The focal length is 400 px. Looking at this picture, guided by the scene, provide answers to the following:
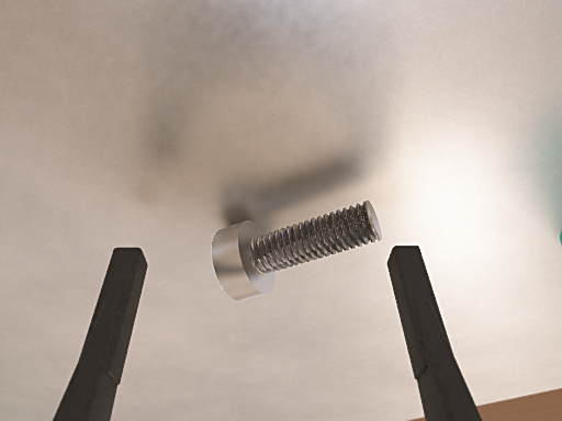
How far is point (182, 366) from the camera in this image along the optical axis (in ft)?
0.95

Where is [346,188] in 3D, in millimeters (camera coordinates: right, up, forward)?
(25, 9, 155)

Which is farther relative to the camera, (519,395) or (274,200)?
(519,395)

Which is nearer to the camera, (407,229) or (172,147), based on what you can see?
(172,147)

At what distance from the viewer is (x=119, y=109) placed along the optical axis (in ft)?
0.42

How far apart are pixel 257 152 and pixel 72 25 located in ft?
0.21

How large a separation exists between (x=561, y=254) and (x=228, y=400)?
0.28m

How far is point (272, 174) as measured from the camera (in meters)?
0.15

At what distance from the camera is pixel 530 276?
0.20 metres

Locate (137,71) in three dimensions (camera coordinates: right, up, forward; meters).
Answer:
(-0.042, 0.041, 0.119)

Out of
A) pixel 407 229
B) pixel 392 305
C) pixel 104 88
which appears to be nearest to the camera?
pixel 104 88

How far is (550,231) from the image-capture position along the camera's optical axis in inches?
6.95

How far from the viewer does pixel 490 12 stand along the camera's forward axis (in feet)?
0.35

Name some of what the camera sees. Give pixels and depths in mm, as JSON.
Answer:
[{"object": "bolt", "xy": [285, 248], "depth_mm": 151}]

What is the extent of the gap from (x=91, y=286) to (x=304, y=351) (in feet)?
0.46

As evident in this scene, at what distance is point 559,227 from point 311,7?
14.5 cm

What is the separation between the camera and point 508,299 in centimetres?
22.1

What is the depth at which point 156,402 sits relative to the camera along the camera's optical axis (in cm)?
35.0
